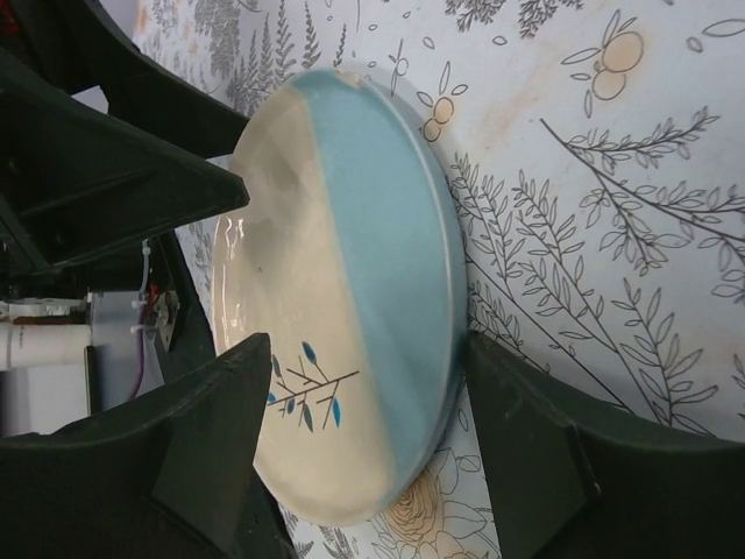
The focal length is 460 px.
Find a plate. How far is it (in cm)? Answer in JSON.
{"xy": [340, 262], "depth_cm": 20.2}
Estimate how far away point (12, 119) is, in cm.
15.6
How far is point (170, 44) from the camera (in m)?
0.425
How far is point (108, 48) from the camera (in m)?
0.236
